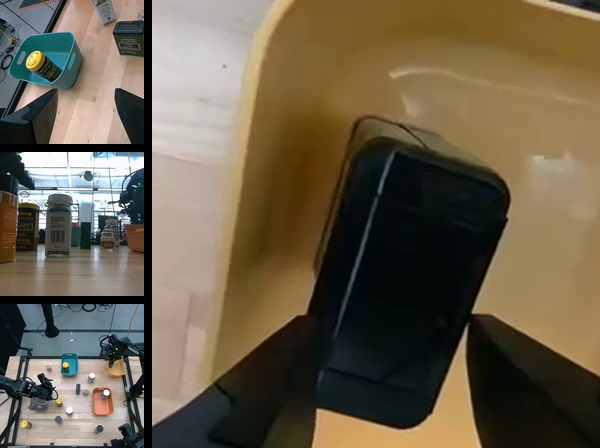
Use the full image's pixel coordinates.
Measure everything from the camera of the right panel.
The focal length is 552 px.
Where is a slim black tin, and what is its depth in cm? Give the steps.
Pixel: (408, 280)
Endpoints: (320, 254), (475, 300)
Apparent span = √((475 - 320)² + (300 - 254)²) = 162 px
Real span ≈ 3.2 cm
Depth = focal length × real span / apparent span = 552 × 3.2 / 162 = 10.9 cm
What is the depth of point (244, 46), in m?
0.170
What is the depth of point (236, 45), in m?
0.170
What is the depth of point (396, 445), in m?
0.212
